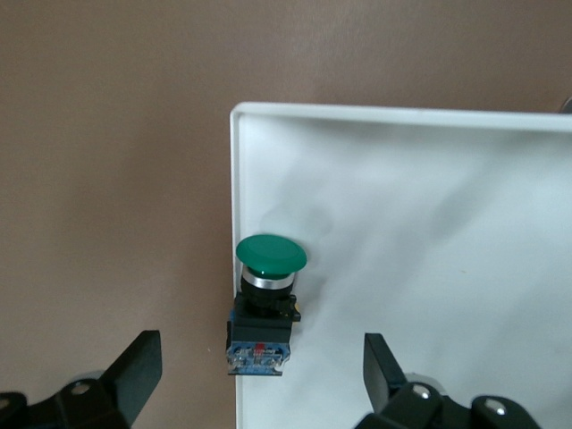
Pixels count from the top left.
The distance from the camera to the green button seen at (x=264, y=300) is 18.1 centimetres.
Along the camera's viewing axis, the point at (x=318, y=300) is 22.4 centimetres out.
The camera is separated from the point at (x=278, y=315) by 18.7 centimetres.
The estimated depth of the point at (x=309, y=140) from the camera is 19.1 centimetres.
